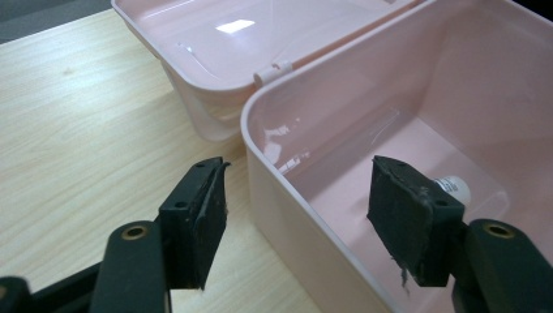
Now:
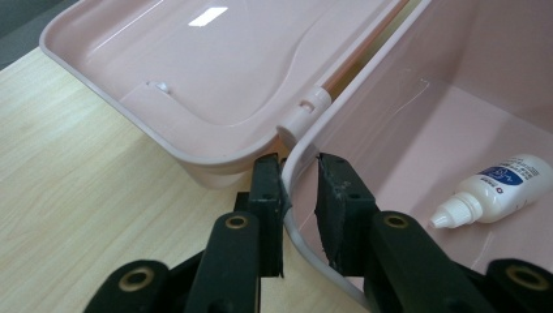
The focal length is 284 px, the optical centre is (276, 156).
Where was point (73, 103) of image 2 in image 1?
[110, 63]
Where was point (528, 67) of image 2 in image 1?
[469, 111]
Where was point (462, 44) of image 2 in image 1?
[425, 84]
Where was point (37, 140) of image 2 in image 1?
[74, 83]
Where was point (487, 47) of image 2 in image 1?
[442, 90]
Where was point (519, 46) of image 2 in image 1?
[463, 93]
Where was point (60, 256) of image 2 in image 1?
[70, 172]
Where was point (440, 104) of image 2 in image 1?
[402, 129]
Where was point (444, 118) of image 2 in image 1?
[403, 140]
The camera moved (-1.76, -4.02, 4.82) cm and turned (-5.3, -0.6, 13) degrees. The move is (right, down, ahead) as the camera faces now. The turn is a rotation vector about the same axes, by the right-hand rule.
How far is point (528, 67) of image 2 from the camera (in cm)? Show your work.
In image 1: (469, 111)
Lens distortion: small
Corrected for the turn = (469, 111) rotated by (5.3, 0.6, -13) degrees = (460, 39)
Parallax in x = 460 − 528 = -68 px
Pixels from centre = 460 − 276 = 184 px
Depth = (focal length × move right − pixels from centre × move ahead) ÷ parallax = (284 × (-1.76) − 184 × 4.82) ÷ (-68) = (-499.84 − 886.88) ÷ (-68) = -1386.72 ÷ (-68) = 20.4 cm
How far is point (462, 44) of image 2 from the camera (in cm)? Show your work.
In image 1: (425, 84)
Lens distortion: small
Corrected for the turn = (425, 84) rotated by (5.3, 0.6, -13) degrees = (410, 21)
Parallax in x = 410 − 462 = -52 px
Pixels from centre = 410 − 276 = 134 px
Depth = (focal length × move right − pixels from centre × move ahead) ÷ parallax = (284 × (-1.76) − 134 × 4.82) ÷ (-52) = (-499.84 − 645.88) ÷ (-52) = -1145.72 ÷ (-52) = 22.0 cm
